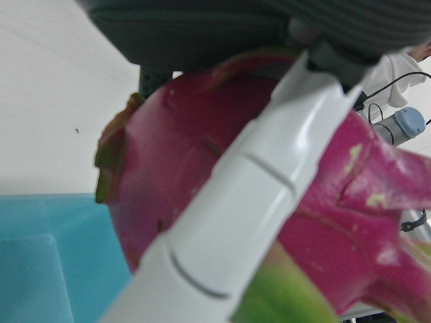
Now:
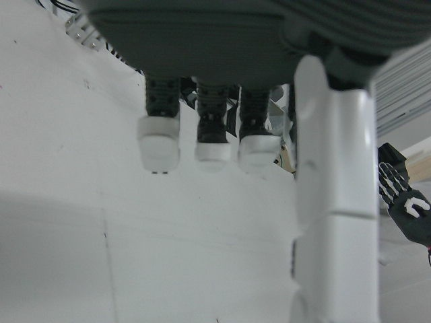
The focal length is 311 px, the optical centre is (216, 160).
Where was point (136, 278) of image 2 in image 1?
out of view
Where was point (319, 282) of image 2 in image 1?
moved
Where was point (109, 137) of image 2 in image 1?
out of view
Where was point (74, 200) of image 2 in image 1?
out of view
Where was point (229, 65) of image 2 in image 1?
moved
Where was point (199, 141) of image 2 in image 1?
moved
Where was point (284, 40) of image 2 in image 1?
on the gripper
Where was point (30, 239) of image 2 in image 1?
out of view
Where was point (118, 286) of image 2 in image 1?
out of view
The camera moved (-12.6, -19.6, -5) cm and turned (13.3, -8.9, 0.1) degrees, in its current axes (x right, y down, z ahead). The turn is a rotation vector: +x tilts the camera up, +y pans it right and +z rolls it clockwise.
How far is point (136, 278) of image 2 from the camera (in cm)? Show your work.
Same point in image 1: out of view, so can't triangulate
Estimated depth ≈ 42.1 cm
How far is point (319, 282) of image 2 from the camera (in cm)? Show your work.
Same point in image 1: it moved, so can't triangulate
Estimated depth ≈ 7.3 cm
